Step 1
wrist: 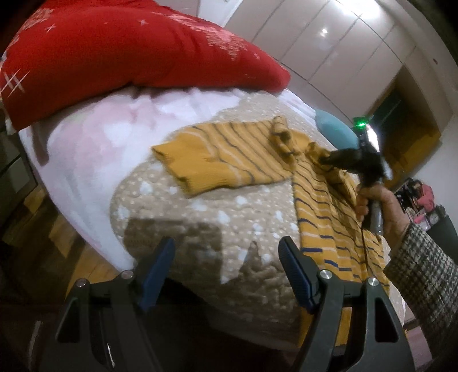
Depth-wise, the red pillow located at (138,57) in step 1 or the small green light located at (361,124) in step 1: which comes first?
the red pillow
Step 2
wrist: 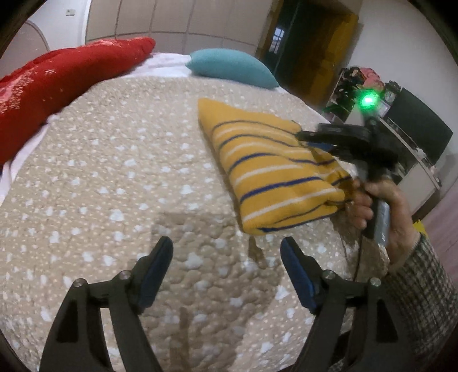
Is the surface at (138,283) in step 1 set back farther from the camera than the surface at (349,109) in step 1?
no
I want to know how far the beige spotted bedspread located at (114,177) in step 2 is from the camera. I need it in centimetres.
about 21.0cm
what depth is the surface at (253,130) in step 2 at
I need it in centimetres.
about 24.7cm
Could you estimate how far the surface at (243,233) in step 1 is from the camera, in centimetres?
about 16.2cm
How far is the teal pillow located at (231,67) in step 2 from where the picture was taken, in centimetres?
about 62.1cm
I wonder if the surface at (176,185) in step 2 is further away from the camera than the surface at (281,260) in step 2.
yes
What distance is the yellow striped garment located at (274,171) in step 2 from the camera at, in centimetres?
about 20.5cm
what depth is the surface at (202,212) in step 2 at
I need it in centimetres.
about 20.8cm
